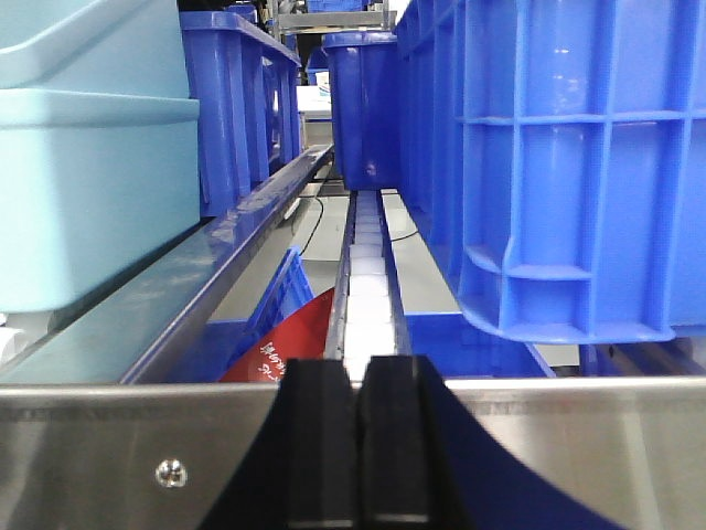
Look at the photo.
The surface at [29, 364] is how far from the camera?
Roughly 21.1 cm

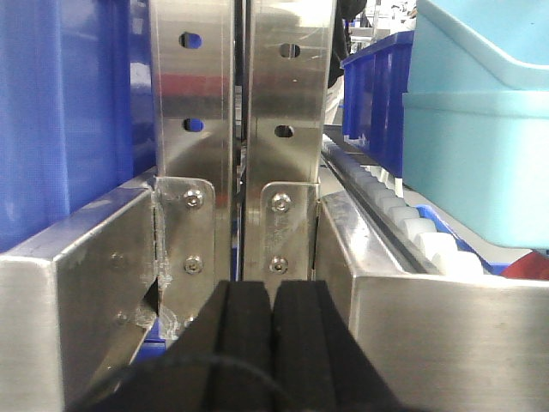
The surface at [300, 87] is how far from the camera?
Roughly 25.1 cm

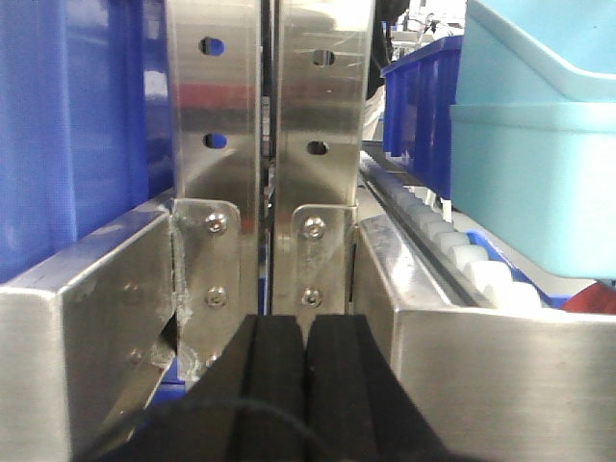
The surface at [39, 415] is how far from the camera?
Roughly 15.3 cm

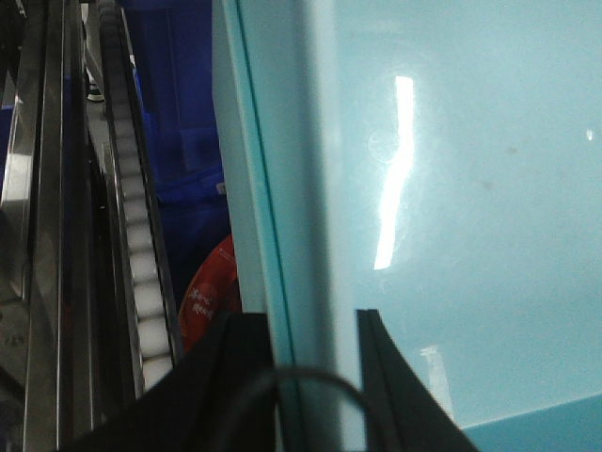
The surface at [541, 68] is how far from the camera?
Roughly 21.1 cm

